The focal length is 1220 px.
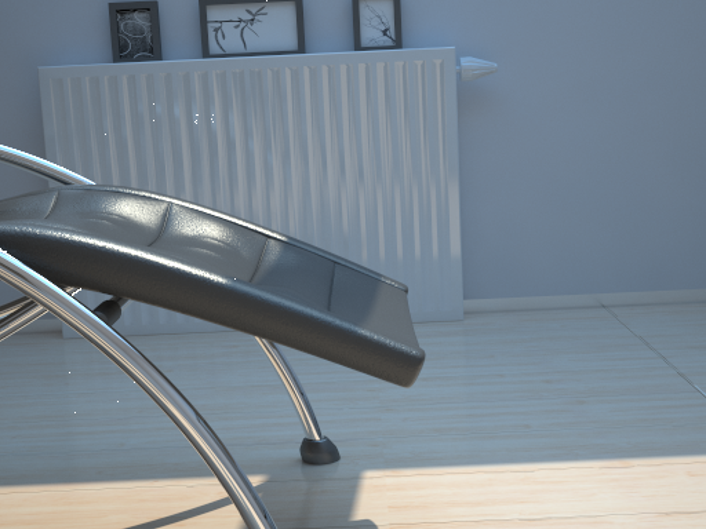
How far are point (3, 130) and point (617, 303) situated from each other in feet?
6.34

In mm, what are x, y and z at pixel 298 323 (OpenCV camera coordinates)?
(-70, 76, 1579)

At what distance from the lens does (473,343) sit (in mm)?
3309

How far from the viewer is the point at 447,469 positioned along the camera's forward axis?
2.23 m

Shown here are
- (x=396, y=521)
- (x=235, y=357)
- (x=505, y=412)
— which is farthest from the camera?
(x=235, y=357)

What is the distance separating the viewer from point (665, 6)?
3628 millimetres

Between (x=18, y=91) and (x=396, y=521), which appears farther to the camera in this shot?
(x=18, y=91)

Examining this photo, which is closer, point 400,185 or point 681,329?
point 681,329

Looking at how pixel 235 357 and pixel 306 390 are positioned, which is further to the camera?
pixel 235 357

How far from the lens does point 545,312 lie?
3.71 m

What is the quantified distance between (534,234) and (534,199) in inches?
4.3

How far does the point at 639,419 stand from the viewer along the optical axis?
8.20 feet

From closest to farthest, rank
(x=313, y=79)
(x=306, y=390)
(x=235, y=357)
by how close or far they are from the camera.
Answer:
(x=306, y=390) < (x=235, y=357) < (x=313, y=79)

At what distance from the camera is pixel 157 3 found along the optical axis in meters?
3.60

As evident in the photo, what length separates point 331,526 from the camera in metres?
1.96

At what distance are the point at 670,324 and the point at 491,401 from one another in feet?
3.14

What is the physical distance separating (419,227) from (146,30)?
982 mm

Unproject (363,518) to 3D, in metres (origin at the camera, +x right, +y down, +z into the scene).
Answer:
(0.02, 0.42, 2.00)

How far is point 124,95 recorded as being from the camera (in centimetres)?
355

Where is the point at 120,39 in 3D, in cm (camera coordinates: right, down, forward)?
(-68, -66, 360)

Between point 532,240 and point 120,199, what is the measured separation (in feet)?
6.25

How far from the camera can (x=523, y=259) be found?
12.3ft

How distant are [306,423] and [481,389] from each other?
635mm
